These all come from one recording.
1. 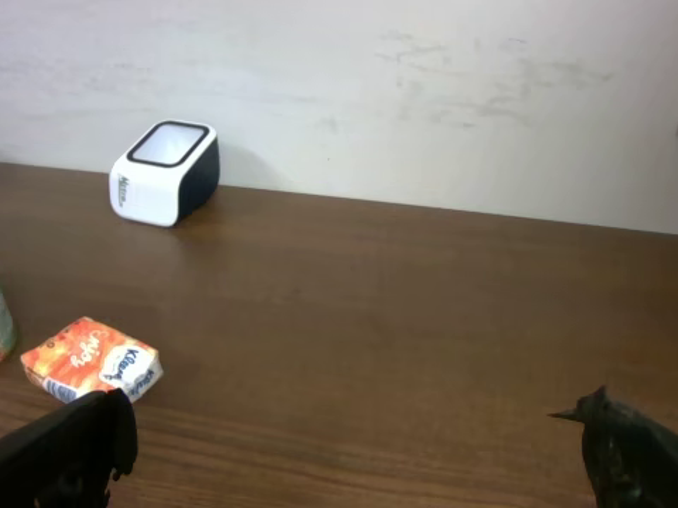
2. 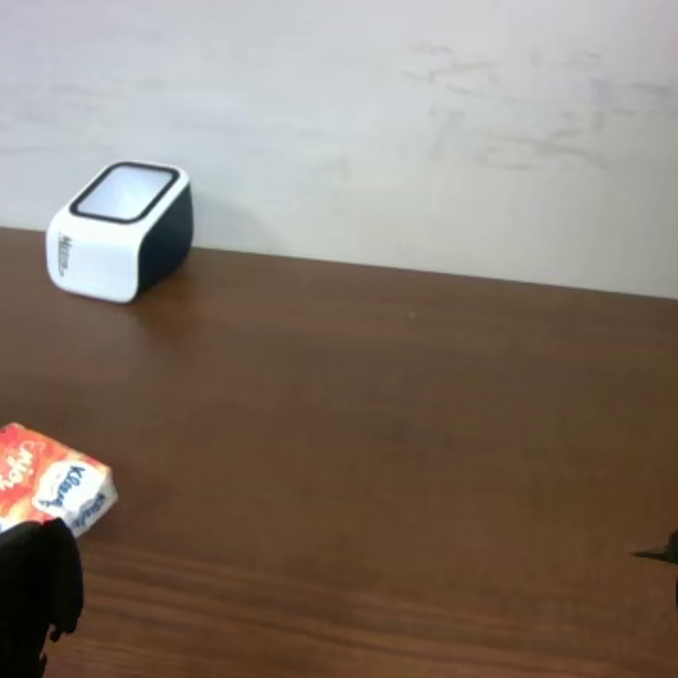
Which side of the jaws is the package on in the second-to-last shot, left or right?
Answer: left
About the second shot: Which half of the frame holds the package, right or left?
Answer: left
